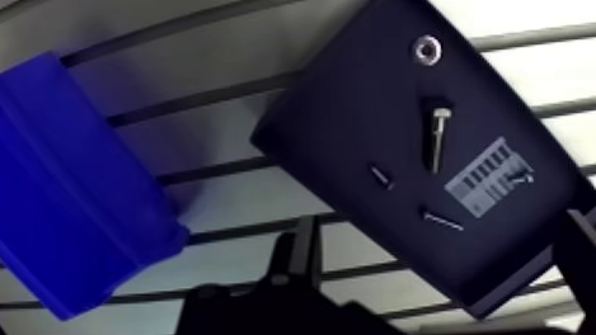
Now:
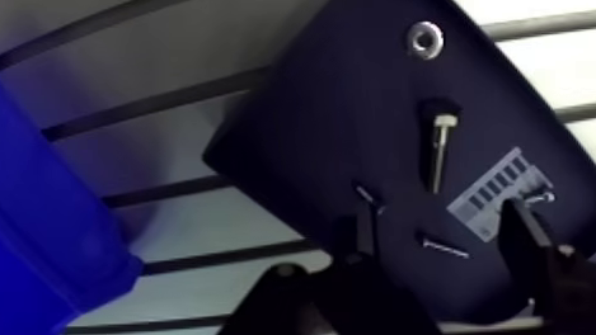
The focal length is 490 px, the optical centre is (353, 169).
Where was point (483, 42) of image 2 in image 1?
[472, 53]
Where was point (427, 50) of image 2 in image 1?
[428, 57]
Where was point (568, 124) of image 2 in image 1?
[544, 120]
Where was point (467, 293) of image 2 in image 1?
[462, 263]
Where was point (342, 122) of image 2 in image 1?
[360, 115]
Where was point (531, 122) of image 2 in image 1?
[512, 117]
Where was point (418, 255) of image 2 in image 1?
[420, 226]
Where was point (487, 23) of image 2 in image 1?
[476, 37]
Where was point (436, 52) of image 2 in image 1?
[435, 59]
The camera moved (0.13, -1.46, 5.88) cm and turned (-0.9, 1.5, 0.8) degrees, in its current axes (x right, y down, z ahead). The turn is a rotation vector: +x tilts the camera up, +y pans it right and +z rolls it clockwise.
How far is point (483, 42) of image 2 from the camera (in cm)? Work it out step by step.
In image 1: (472, 53)
Lens distortion: too large to triangulate
Estimated depth ≈ 21.0 cm
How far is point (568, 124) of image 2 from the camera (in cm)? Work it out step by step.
In image 1: (544, 120)
Lens distortion: too large to triangulate
Estimated depth ≈ 24.2 cm
